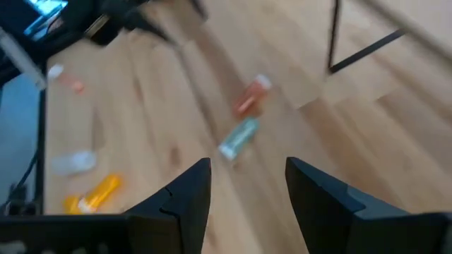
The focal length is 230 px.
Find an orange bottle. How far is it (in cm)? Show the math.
Location: (256, 90)
Opposite edges: (235, 114), (267, 78)
Size in pixels = √((267 − 235)² + (114 − 78)²) = 48 px
True size ≈ 7.5 cm
Distance = focal length × true size / size in pixels = 230 × 7.5 / 48 = 35.9 cm
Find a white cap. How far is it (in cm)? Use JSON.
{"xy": [57, 69], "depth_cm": 45.2}
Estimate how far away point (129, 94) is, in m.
0.45
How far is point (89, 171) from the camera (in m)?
0.39
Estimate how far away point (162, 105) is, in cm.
40.9
